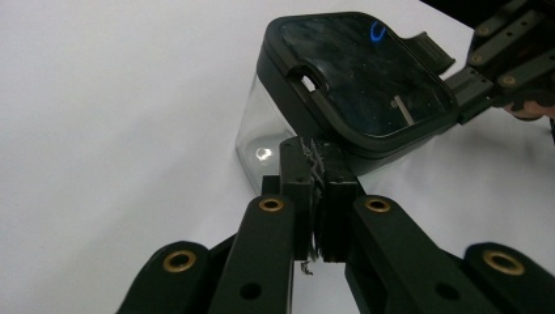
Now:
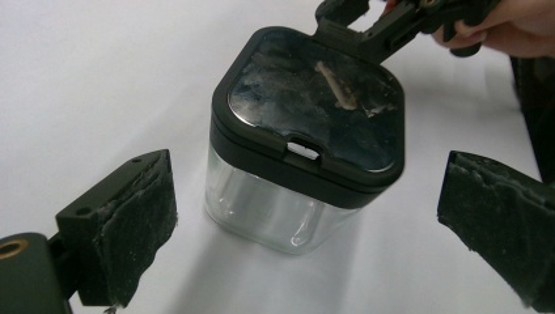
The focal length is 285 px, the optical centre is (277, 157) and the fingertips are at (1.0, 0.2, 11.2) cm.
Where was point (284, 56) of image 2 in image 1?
[357, 32]
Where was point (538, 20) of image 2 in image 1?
out of view
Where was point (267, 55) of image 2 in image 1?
[344, 23]
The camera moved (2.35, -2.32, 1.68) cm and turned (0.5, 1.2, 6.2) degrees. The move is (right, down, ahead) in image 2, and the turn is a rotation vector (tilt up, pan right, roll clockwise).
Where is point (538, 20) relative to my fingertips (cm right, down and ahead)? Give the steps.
Same point in image 1: out of view, so can't triangulate
Depth by eye ≈ 18.7 cm
Right of the camera = (x - centre x) × depth / focal length = (538 - 277) × 18.7 / 285 = 17.1 cm
Down from the camera = (y - centre y) × depth / focal length = (20 - 157) × 18.7 / 285 = -9.0 cm
Offset = (right, down, depth) - fingertips = (17.1, -9.0, 18.7) - (1.0, 0.2, 11.2) = (16.1, -9.2, 7.5) cm
Between the fingers? no
